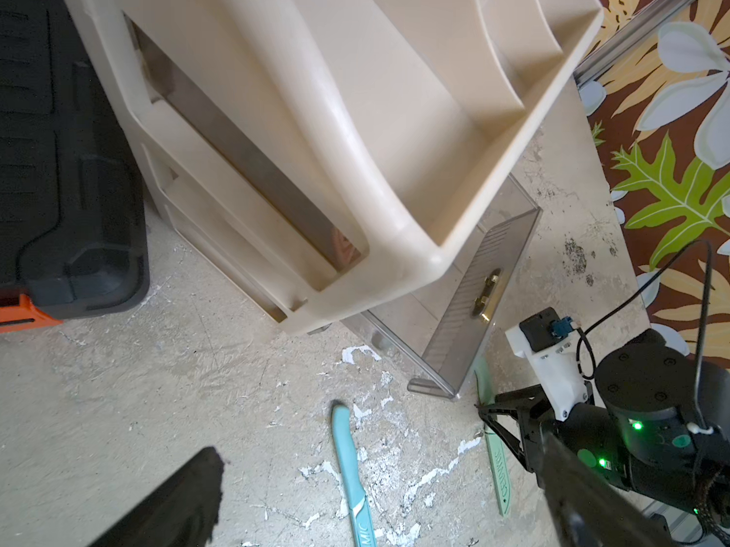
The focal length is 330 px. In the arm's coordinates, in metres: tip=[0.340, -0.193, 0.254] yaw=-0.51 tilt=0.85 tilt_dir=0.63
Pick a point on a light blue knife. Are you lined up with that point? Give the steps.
Light blue knife: pixel (358, 505)
Spot straight below the gripper: (273, 407)
Gap right in the picture ≈ 0.085 m
Gap up in the picture ≈ -0.085 m
Picture right, in the arm's axes = (cos(yaw), sin(yaw)) = (cos(-0.51), sin(-0.51)) = (0.873, -0.488)
Picture up, in the arm's axes = (-sin(yaw), cos(yaw)) = (0.488, 0.873)
Move = gap right × picture right + gap up × picture up = 0.085 × (0.873, -0.488) + (-0.085) × (0.488, 0.873) = (0.033, -0.116) m
Goal = tip + move = (0.340, -0.193) + (0.033, -0.116) = (0.373, -0.309) m
Length of the move = √(0.033² + (-0.116)²) = 0.121 m
Lined up (within 0.02 m)? 0.121 ≥ 0.02, so no
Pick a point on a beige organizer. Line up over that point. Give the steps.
Beige organizer: pixel (329, 122)
Spot straight below the gripper: (273, 407)
Gap right in the picture ≈ -0.028 m, ignoring height (the point only appears right of the landing spot because of the viewpoint)
Gap up in the picture ≈ 0.082 m
Picture right, in the arm's axes = (cos(yaw), sin(yaw)) = (cos(-0.51), sin(-0.51)) = (0.873, -0.488)
Picture up, in the arm's axes = (-sin(yaw), cos(yaw)) = (0.488, 0.873)
Move = gap right × picture right + gap up × picture up = -0.028 × (0.873, -0.488) + 0.082 × (0.488, 0.873) = (0.016, 0.085) m
Goal = tip + move = (0.340, -0.193) + (0.016, 0.085) = (0.356, -0.108) m
Length of the move = √(0.016² + 0.085²) = 0.086 m
Lined up to begin with (within 0.02 m)? 0.086 ≥ 0.02, so no
